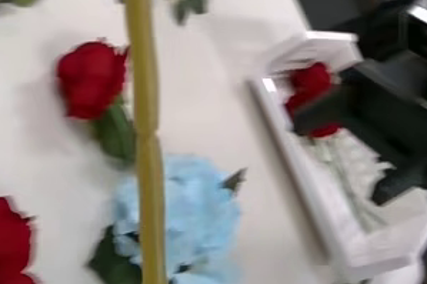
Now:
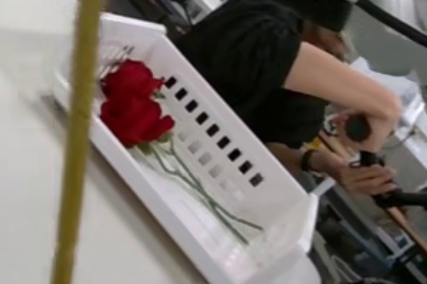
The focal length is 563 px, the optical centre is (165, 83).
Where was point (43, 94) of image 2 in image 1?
[247, 80]
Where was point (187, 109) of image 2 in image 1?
hidden
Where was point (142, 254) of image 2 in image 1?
[289, 223]
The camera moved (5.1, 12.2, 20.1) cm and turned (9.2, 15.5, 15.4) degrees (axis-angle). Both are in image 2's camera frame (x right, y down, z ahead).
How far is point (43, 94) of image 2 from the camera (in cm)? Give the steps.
In image 1: (247, 80)
Lens distortion: small
Without the rotation = (247, 80) rotated by (-9.2, -15.5, -15.4) degrees = (104, 169)
Parallax in y = 169 - 94 = 75 px
Pixels from centre = 169 - 83 = 86 px
Depth = (focal length * move down - pixels from centre * move ahead) / parallax = (563 * 12.2 - 86 * 20.1) / 75 = (6868.6 - 1728.6) / 75 = 5140 / 75 = 68.5 cm
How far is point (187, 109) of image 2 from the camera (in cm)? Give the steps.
In image 1: hidden, so can't triangulate
Estimated depth ~ 88.5 cm
